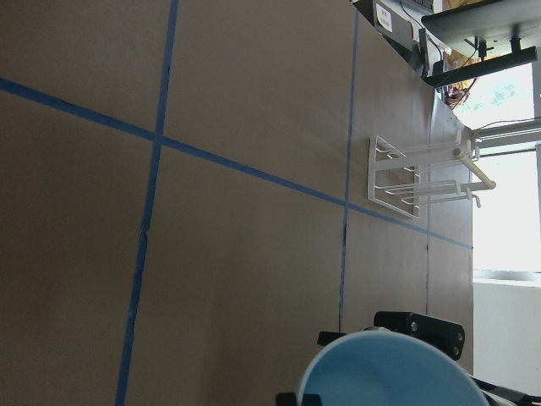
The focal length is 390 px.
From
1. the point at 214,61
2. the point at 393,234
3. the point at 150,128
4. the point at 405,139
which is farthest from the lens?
the point at 405,139

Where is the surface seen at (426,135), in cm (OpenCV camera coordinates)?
(41.1, -18.4, 103.9)

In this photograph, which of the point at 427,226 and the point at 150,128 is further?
the point at 427,226

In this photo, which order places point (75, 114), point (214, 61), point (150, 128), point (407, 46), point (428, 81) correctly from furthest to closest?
point (428, 81), point (407, 46), point (214, 61), point (150, 128), point (75, 114)

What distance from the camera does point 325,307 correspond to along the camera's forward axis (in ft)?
2.131

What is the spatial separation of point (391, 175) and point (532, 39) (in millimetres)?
640

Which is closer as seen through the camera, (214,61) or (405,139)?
(214,61)

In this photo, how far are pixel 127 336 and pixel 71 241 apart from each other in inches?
4.31

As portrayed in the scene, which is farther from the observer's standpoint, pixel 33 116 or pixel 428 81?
pixel 428 81

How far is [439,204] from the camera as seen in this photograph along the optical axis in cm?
108.8

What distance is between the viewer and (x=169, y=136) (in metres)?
0.440

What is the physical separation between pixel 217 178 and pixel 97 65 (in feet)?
0.593

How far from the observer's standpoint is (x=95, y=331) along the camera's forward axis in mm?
367

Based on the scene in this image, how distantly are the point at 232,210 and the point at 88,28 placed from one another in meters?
0.252

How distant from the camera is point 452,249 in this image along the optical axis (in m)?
1.146

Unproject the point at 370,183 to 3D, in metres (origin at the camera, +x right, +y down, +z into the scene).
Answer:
(0.198, -0.043, 0.783)

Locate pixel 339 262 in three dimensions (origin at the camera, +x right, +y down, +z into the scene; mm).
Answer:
(120, 100, 688)

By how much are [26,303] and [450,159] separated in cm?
64.9

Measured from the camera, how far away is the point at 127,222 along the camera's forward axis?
39.6cm

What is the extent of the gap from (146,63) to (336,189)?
38.8cm

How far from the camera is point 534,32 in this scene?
103.2cm

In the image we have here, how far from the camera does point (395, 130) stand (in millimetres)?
893

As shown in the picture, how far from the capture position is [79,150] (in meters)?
0.365
